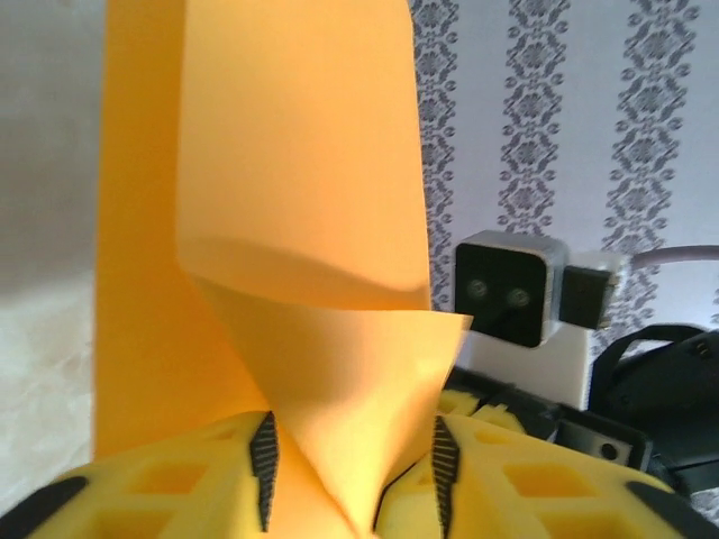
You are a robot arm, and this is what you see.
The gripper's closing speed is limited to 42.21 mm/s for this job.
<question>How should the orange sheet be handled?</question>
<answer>Grip it gently to avoid creasing or tearing</answer>
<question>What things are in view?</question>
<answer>Folded orange sheet, yellow gripper fingers, patterned surface, boxy grey device, cable, black strap-like item</answer>
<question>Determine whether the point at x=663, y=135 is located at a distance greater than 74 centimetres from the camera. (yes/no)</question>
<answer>no</answer>
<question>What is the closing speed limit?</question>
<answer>The closing speed limit is 42.21 mm/s.</answer>
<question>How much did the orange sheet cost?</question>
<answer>Can't tell from the photo</answer>
